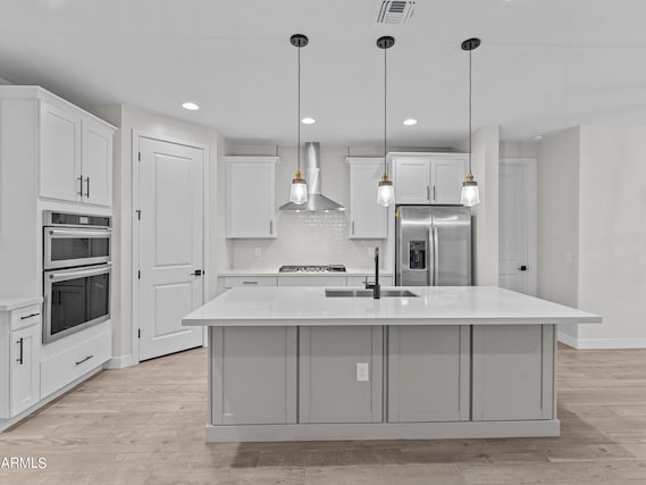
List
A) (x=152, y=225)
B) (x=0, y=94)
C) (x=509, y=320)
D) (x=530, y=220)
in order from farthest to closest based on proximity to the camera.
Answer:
(x=530, y=220) > (x=152, y=225) > (x=0, y=94) > (x=509, y=320)

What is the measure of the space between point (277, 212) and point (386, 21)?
332 centimetres

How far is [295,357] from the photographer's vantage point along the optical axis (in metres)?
2.51

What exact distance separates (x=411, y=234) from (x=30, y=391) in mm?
3684

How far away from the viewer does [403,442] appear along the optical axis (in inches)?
98.2

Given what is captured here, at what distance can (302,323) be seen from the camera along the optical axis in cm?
218

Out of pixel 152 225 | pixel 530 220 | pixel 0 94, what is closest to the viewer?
pixel 0 94

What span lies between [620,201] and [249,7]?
4.39 meters

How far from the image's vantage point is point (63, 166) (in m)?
3.16

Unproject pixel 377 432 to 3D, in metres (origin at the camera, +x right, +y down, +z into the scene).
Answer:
(0.33, 1.15, 2.52)

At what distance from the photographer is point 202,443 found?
251 centimetres

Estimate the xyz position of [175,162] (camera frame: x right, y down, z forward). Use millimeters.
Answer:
(-1542, -830, 4363)

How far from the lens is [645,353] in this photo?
435 centimetres

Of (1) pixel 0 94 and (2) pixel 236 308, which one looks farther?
(1) pixel 0 94

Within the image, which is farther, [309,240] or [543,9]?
[309,240]

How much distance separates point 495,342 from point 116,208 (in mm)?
3440

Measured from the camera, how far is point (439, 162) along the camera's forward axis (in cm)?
491

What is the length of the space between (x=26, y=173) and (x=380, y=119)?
3.12m

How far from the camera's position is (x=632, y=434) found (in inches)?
102

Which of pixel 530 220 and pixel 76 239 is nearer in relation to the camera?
pixel 76 239

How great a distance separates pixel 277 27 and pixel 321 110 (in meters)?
1.58

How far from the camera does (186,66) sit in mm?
3061

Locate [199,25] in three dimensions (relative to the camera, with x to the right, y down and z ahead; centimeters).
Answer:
(-74, -129, 248)
